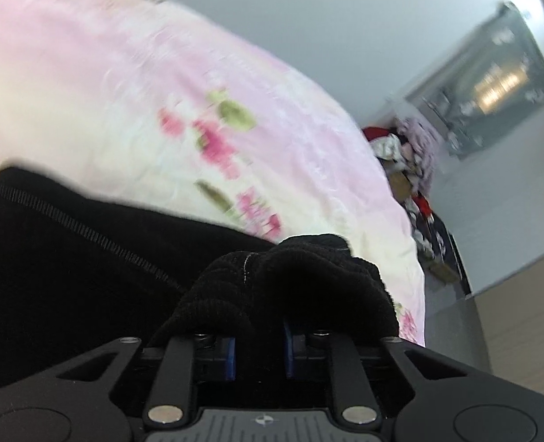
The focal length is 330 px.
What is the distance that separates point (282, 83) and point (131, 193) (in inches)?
18.12

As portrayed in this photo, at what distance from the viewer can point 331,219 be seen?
1.523 ft

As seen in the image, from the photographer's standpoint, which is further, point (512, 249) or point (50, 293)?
point (512, 249)

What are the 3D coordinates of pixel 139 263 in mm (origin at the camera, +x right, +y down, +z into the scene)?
(-103, 32, 243)

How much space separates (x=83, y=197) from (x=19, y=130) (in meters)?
0.11

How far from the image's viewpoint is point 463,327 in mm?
2324

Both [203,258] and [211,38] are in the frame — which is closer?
[203,258]

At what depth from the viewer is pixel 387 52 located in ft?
5.37

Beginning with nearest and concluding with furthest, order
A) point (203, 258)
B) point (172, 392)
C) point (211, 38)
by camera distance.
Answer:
1. point (172, 392)
2. point (203, 258)
3. point (211, 38)

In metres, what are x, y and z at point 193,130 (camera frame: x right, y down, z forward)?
(-0.094, -0.111, 0.385)

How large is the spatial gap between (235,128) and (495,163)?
110.12 inches

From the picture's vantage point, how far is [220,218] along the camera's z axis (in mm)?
340

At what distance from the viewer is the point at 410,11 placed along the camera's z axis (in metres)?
1.42

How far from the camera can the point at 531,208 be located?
2457 millimetres

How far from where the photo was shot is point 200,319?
0.10 m

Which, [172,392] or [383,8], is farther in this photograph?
[383,8]

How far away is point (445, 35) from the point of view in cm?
154.1

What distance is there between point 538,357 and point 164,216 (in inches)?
129.66

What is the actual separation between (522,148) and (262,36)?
2319mm

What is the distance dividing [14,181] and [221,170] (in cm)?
23.1

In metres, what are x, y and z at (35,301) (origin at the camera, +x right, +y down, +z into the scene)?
(-0.162, 0.053, 0.180)

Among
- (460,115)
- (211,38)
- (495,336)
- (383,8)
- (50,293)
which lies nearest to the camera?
(50,293)

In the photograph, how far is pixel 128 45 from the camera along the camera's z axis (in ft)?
1.28
